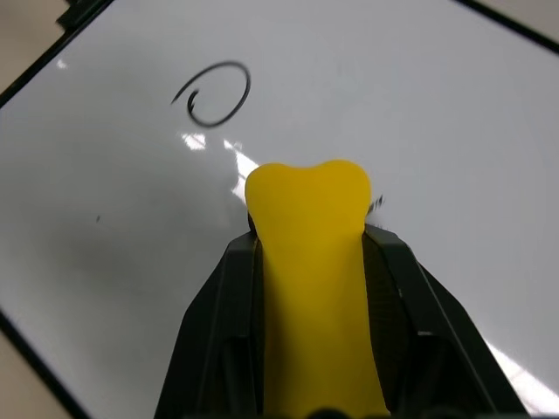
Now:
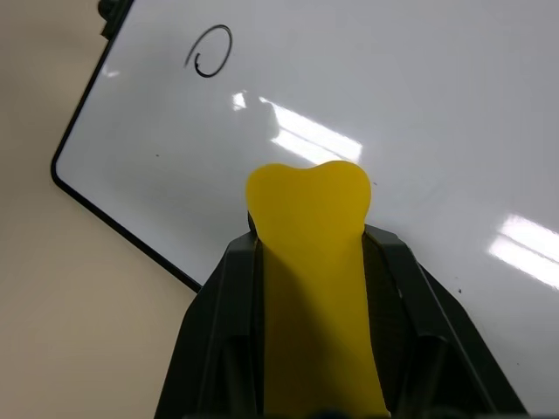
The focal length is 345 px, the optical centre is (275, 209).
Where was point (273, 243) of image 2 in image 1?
moved
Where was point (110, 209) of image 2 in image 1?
out of view
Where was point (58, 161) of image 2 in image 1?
out of view
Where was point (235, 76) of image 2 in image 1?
[243, 136]
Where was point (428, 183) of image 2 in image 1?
hidden
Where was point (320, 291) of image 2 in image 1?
moved
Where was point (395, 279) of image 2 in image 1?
on the gripper
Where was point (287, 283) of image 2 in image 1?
moved
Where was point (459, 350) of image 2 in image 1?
on the gripper
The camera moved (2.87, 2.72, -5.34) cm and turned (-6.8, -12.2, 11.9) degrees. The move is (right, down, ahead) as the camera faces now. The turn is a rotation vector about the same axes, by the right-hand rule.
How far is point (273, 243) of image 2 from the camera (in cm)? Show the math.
In image 1: it moved, so can't triangulate
Depth by eye ≈ 8.9 cm
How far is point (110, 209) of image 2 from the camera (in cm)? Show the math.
In image 1: out of view, so can't triangulate
Depth by eye ≈ 19.5 cm
